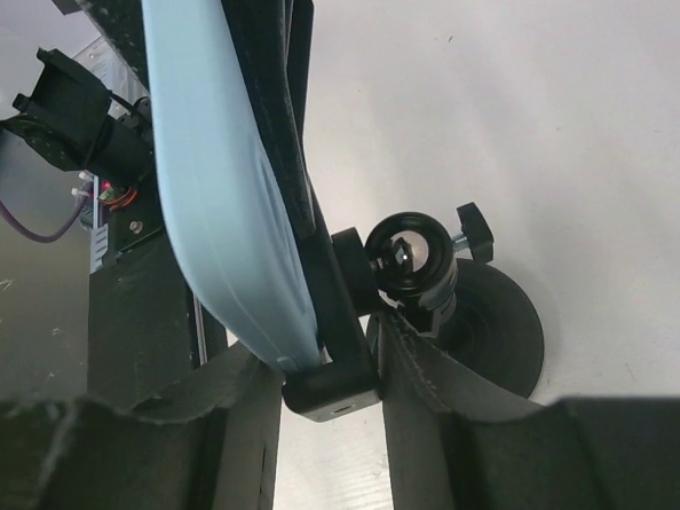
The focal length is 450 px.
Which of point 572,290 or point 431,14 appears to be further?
point 431,14

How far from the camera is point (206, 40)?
7.2 centimetres

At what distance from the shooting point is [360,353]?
0.376ft

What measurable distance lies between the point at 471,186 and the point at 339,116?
0.15m

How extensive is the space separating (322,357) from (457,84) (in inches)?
12.82

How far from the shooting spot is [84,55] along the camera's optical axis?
0.69 meters

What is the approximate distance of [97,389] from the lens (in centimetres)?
41.9

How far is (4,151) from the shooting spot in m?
0.70

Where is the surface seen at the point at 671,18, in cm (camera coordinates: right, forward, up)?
(23.2, 31.6, 16.5)

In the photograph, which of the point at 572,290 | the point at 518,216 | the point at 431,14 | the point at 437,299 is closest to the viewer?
the point at 437,299

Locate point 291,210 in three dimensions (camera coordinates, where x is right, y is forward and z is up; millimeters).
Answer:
(-12, 113, 11)

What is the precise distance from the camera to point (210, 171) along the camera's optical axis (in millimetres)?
63

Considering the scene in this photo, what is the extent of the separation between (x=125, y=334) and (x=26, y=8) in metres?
0.53

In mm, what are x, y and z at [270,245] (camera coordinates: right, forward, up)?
(-11, 69, 1)

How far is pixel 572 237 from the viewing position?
0.953 feet

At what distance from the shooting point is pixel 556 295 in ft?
0.92

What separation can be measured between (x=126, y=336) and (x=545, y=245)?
1.241 feet

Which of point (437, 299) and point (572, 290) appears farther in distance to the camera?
point (572, 290)

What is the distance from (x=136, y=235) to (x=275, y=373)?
0.41 meters

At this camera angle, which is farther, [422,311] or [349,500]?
[349,500]

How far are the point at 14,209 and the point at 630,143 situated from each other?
0.73m

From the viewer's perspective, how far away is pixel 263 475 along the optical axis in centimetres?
9.9

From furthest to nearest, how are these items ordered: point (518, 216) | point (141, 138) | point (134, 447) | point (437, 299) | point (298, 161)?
1. point (141, 138)
2. point (518, 216)
3. point (437, 299)
4. point (298, 161)
5. point (134, 447)
